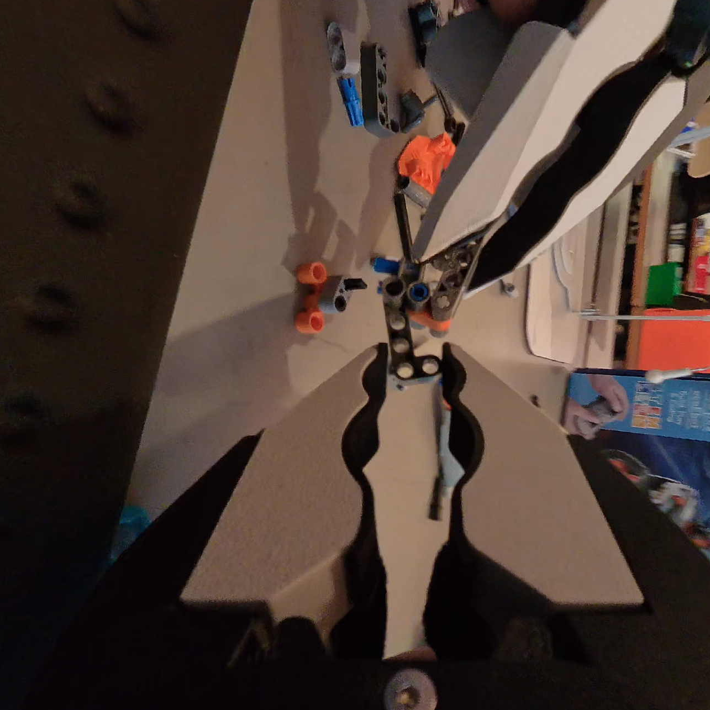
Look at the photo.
The camera depth at point (494, 607) is 7 centimeters.
The distance separating point (244, 500) and point (347, 39) is roughly 17 centimeters.
Between point (149, 100) and point (347, 39), the more distant from the lens is point (347, 39).
As for point (459, 261) and point (301, 97), the farther away is point (301, 97).
The z-distance from the camera to point (244, 500) is 8 centimeters.
Straight-line distance, point (494, 607) to point (459, 261): 10 centimeters.
Along the camera's viewing axis, point (593, 3) is 10 centimeters out.
